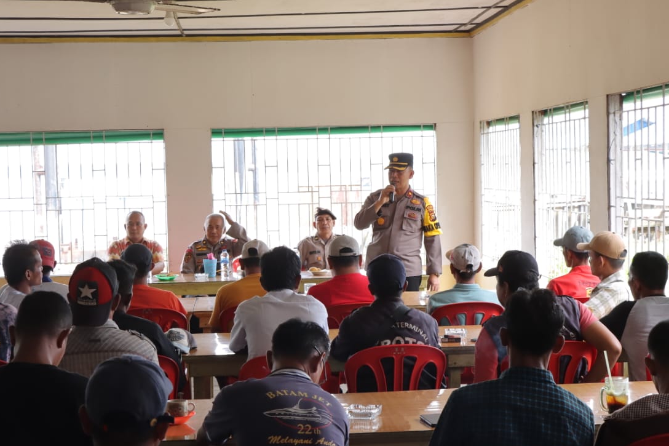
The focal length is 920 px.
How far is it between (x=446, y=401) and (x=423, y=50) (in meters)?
7.37

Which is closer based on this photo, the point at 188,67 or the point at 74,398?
the point at 74,398

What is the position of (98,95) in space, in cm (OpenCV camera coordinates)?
(-257, -139, 999)

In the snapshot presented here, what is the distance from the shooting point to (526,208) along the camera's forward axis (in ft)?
28.0

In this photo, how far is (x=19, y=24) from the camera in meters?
9.00

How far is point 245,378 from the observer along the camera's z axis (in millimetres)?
3628

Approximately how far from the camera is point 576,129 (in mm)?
7394

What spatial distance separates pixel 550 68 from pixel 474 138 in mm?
2706

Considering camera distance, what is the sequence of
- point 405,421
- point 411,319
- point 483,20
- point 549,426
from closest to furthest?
point 549,426, point 405,421, point 411,319, point 483,20

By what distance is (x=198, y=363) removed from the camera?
174 inches

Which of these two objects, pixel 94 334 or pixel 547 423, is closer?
pixel 547 423

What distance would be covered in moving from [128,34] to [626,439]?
8245 mm

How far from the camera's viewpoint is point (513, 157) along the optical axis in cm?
916

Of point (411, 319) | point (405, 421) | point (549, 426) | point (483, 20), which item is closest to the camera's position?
point (549, 426)

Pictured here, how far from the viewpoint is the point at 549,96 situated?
7.80 metres

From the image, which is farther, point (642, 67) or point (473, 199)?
point (473, 199)

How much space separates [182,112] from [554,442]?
26.8 feet

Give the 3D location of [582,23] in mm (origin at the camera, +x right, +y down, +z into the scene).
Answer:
(1865, -1501, 6987)

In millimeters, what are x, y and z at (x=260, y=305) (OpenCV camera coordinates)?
(-347, 386, 4278)

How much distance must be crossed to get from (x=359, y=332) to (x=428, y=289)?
113 inches

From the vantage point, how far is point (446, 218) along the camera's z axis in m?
10.5

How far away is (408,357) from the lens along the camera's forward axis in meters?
3.94

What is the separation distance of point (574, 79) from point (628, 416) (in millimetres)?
5076
